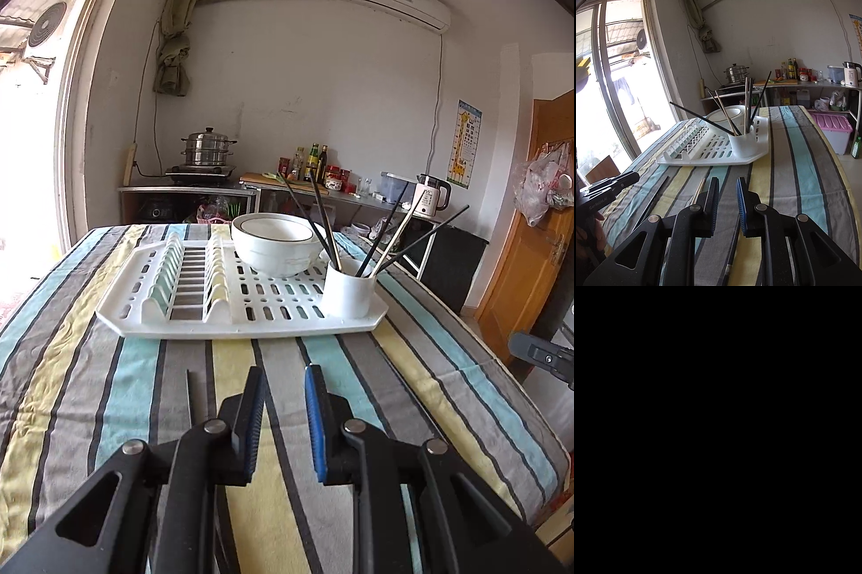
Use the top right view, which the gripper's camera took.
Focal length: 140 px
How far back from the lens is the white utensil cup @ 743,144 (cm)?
Estimated at 31.3 centimeters.

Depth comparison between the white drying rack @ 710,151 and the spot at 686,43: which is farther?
The spot at 686,43 is deeper.

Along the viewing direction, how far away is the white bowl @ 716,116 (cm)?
The depth is 49.6 centimeters.

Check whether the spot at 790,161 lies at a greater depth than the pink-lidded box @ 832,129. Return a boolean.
false

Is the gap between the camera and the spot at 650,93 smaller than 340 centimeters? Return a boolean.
true

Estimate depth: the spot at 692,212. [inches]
That's 2.8 inches.

